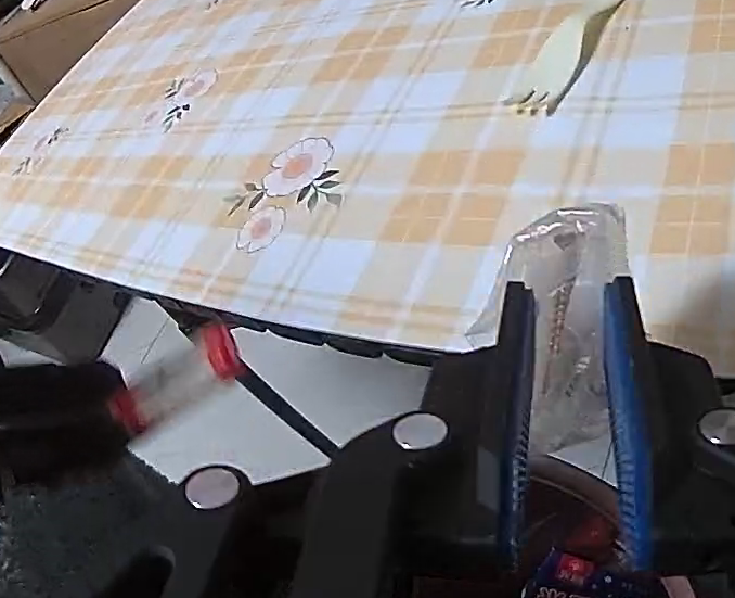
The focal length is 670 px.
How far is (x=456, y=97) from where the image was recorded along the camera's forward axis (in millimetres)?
291

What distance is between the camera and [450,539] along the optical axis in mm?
74

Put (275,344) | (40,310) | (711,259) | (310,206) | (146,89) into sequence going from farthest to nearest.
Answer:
1. (40,310)
2. (275,344)
3. (146,89)
4. (310,206)
5. (711,259)

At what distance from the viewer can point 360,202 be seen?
0.28 metres

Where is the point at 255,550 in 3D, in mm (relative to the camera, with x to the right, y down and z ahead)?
(-16, 32, 80)

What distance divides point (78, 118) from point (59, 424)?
434 millimetres

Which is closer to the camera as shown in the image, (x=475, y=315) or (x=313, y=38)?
(x=475, y=315)

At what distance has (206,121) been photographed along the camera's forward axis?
1.310 ft

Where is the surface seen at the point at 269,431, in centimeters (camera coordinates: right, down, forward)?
(-14.1, 18.4, 91.0)

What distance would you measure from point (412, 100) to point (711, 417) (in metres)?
0.25

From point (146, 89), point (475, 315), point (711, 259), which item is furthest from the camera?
point (146, 89)

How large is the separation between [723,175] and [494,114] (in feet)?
0.35

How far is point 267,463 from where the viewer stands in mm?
881

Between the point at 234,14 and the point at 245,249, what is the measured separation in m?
0.30

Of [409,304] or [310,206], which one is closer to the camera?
[409,304]

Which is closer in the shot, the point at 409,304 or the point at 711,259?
the point at 711,259

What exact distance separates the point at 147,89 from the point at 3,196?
0.551ft

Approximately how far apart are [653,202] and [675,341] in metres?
0.06

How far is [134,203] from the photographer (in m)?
0.38

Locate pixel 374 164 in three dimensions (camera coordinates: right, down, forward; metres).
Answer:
(0.003, -0.058, 0.289)

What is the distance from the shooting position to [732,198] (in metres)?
0.19

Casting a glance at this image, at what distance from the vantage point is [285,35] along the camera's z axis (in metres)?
0.43

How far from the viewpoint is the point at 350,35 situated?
0.38m
